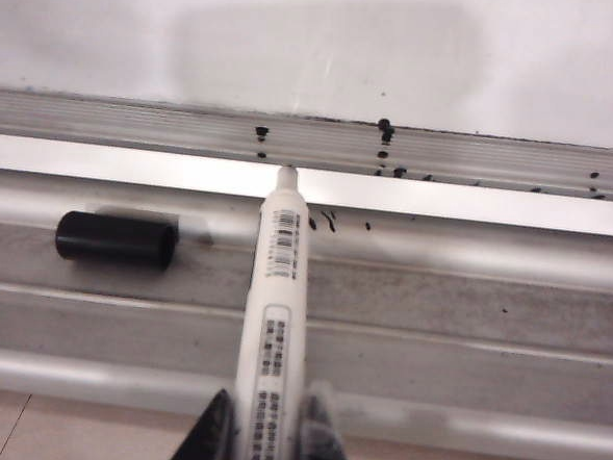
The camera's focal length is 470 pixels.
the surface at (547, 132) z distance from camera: 13.7 centimeters
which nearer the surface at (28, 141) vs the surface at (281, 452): The surface at (281, 452)
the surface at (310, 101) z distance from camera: 13.7 centimeters
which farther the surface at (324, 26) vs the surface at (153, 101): The surface at (153, 101)
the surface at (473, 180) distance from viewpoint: 14.6 centimeters
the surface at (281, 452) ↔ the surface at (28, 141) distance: 13.1 centimeters
